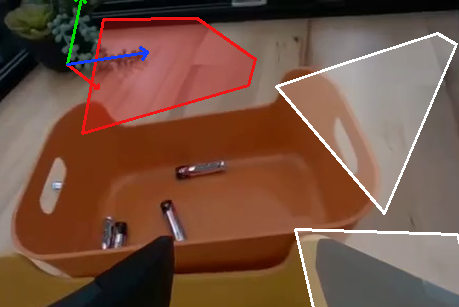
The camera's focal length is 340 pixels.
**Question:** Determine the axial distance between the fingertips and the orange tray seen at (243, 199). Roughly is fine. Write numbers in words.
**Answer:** one hundred fifty-nine millimetres

